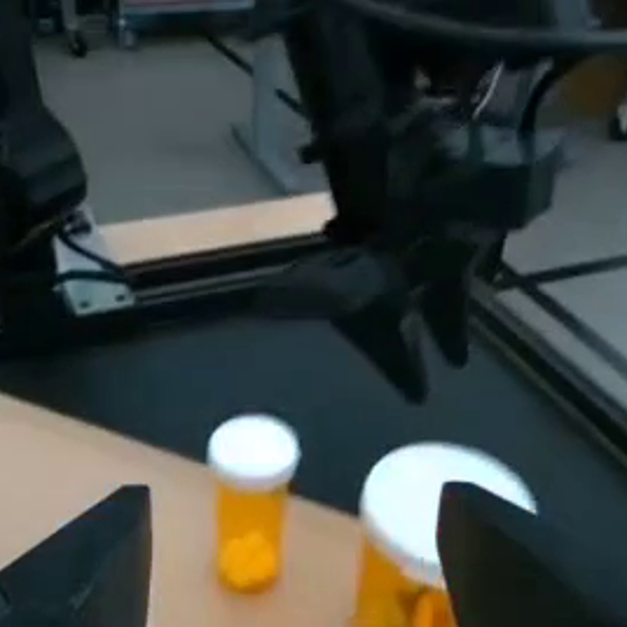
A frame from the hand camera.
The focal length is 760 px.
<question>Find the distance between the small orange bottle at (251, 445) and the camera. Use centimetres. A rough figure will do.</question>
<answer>23cm</answer>
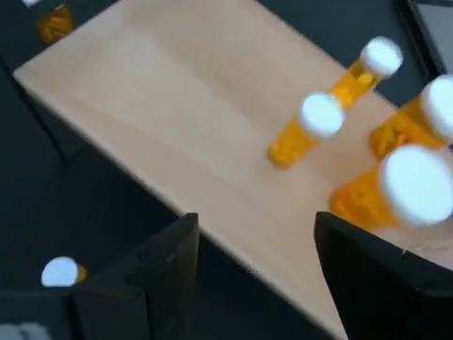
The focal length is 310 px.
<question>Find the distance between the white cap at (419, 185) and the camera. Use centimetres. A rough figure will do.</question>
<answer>17cm</answer>
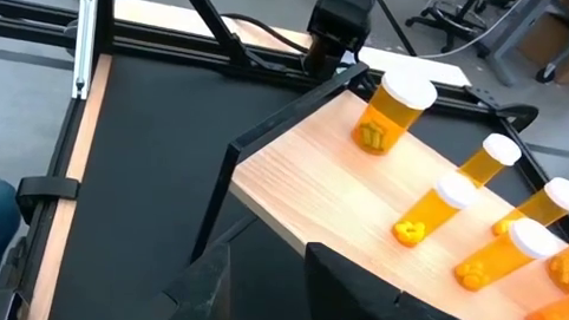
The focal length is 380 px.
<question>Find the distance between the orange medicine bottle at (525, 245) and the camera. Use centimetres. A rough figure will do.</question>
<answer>23cm</answer>
